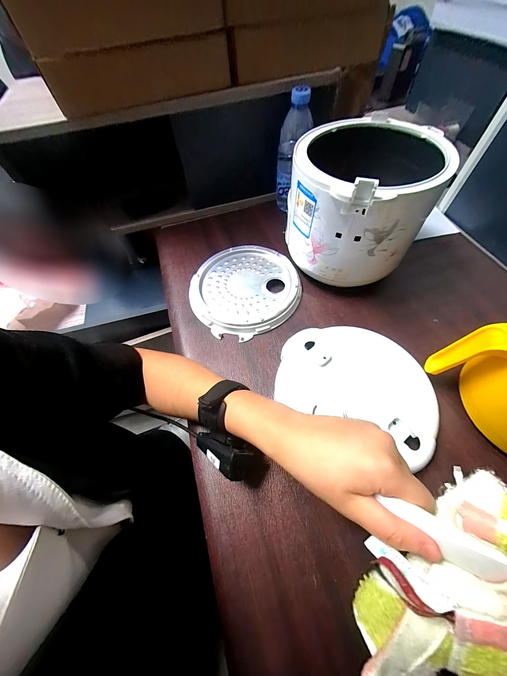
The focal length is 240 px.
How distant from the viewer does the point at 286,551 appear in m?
0.259

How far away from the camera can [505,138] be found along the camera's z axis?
1.363 feet

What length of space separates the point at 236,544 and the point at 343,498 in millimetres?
164

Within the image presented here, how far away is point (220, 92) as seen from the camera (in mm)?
416

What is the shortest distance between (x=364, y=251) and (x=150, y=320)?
1.594 ft

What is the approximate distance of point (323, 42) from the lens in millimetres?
526

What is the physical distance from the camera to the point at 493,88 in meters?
0.591

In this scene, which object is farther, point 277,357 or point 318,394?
point 277,357

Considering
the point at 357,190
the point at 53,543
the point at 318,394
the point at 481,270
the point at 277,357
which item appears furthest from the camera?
the point at 481,270

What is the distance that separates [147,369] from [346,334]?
28.2 centimetres

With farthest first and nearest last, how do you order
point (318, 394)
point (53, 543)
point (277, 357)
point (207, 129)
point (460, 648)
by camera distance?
point (207, 129) > point (277, 357) > point (318, 394) > point (53, 543) > point (460, 648)

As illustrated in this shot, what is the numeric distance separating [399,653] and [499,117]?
69.0 cm

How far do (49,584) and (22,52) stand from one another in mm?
1162

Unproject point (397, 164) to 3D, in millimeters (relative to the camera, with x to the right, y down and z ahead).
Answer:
(247, -296, 413)

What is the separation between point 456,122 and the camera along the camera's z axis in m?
0.674

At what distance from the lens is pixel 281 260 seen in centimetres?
46.4

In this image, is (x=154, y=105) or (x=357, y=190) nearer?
(x=357, y=190)

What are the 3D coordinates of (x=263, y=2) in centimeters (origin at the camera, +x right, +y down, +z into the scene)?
(1.5, -49.6, 35.8)

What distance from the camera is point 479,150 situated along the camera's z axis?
1.440 ft

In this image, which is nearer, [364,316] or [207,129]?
[364,316]

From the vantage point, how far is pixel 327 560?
25.3 cm

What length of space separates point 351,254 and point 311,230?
0.068m

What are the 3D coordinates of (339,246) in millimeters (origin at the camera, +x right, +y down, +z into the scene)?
(124, -131, 347)
